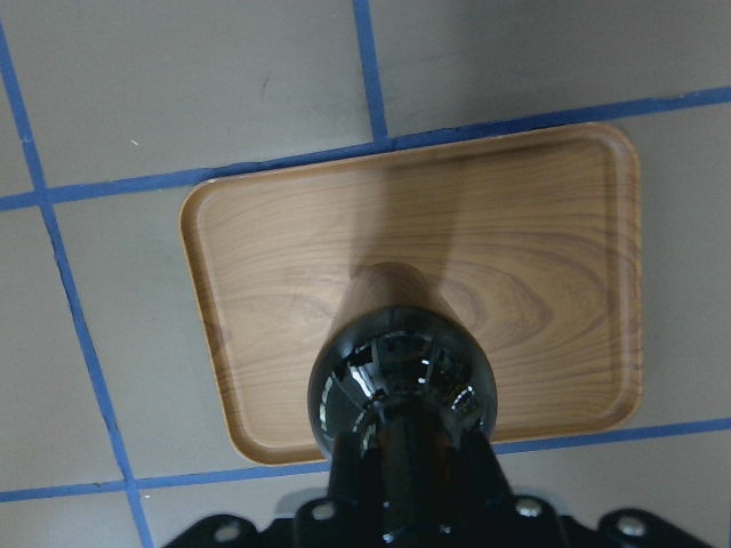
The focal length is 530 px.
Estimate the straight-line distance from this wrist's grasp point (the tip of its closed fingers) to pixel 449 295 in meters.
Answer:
0.23

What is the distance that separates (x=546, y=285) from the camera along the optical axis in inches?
14.78

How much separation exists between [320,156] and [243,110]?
5.9 centimetres

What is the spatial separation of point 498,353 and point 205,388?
226 millimetres

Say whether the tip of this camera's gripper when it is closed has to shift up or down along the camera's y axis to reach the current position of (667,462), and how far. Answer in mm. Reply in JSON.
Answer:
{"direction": "down", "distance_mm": 90}

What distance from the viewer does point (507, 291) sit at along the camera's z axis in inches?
14.88

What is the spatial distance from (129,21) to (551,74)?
10.83 inches

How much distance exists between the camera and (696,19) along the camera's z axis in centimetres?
32.8

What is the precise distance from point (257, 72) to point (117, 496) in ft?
1.18

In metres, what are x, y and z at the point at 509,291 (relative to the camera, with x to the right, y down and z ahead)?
(0.100, 0.013, 0.378)

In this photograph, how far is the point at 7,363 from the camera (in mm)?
412

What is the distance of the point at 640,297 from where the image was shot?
374 millimetres

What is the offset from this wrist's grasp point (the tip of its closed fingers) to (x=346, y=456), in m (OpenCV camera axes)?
(-0.018, -0.009, -0.018)

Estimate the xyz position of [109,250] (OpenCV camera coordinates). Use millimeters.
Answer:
(-190, -16, 384)

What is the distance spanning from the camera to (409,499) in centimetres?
12.0

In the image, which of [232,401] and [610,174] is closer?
[610,174]

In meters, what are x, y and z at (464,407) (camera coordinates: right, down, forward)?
(0.032, 0.046, 0.181)

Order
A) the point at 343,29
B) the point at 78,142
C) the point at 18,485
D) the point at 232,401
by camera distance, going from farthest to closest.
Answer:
the point at 18,485 > the point at 232,401 > the point at 78,142 > the point at 343,29

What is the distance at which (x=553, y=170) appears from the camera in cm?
35.4

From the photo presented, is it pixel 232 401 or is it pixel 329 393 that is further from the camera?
pixel 232 401

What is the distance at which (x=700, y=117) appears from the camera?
0.34 meters

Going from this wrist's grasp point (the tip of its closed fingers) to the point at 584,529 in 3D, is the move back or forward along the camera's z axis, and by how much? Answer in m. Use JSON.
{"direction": "back", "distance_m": 0.046}

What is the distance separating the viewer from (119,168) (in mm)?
367

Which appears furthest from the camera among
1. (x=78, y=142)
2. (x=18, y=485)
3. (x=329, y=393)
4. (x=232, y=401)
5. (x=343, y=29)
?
(x=18, y=485)

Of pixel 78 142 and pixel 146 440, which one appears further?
pixel 146 440

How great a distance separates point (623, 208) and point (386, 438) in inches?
11.13

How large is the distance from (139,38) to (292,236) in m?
0.16
